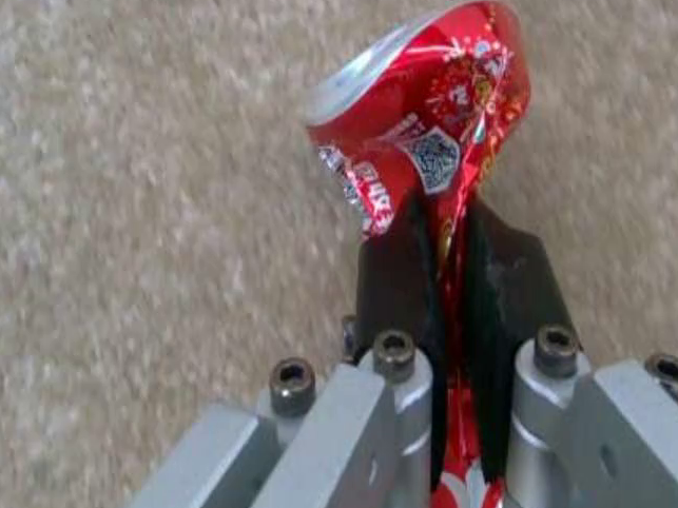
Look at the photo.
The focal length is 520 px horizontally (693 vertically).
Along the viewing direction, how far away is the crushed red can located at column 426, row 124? The camera is 4.8 inches from the crushed red can located at column 426, row 124.
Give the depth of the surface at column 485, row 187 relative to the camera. 6.3 inches from the camera.
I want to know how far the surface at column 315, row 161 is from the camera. The surface at column 315, row 161 sits about 6.3 inches away.
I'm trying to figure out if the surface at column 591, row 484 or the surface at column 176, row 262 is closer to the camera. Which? The surface at column 591, row 484 sits closer.
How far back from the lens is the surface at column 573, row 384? 3.3 inches from the camera.
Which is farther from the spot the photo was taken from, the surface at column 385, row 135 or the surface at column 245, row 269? I think the surface at column 245, row 269.
